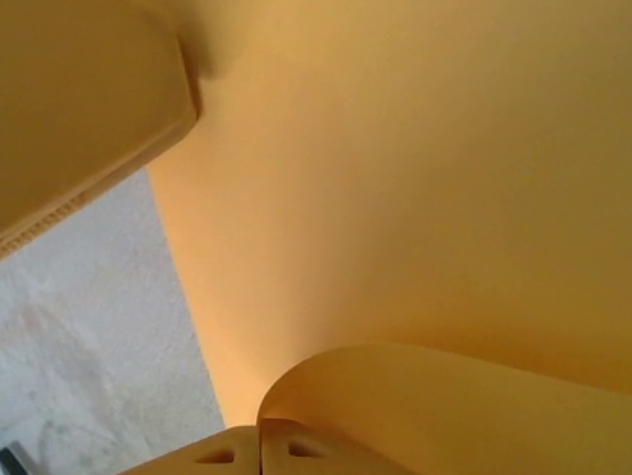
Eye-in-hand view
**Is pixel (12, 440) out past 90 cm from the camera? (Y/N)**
N

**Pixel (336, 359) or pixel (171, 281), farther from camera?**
pixel (171, 281)

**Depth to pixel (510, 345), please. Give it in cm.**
6.6 cm

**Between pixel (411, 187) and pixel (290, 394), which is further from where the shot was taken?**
pixel (290, 394)

